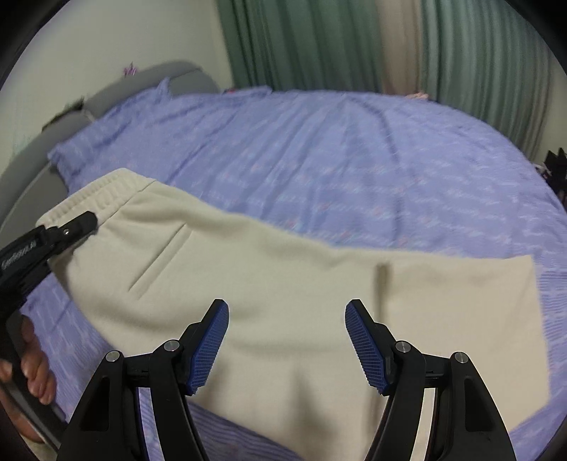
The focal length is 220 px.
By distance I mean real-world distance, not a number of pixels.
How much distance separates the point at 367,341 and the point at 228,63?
2.39 meters

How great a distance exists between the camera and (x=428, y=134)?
0.50 metres

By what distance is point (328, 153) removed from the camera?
43.5 centimetres

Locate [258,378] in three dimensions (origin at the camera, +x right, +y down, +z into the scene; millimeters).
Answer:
(-30, 137, 191)

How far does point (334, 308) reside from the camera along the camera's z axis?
0.756 ft

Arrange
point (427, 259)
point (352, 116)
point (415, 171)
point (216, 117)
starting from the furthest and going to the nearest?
point (216, 117)
point (352, 116)
point (415, 171)
point (427, 259)

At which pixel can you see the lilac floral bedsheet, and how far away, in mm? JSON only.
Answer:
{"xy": [354, 159], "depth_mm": 408}

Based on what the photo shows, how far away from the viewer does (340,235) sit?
296 millimetres

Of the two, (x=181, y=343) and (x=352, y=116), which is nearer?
(x=181, y=343)

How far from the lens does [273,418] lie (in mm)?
158

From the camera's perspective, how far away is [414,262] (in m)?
0.24

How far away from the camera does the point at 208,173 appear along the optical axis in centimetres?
45.0

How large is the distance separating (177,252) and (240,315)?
0.408 ft

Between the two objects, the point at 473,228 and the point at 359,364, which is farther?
the point at 473,228

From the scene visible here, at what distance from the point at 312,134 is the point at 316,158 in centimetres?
13.7

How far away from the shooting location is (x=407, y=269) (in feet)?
0.79

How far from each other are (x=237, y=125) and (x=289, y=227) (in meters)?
0.53

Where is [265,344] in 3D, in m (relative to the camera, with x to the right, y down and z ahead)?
(-0.023, 0.108, 0.215)
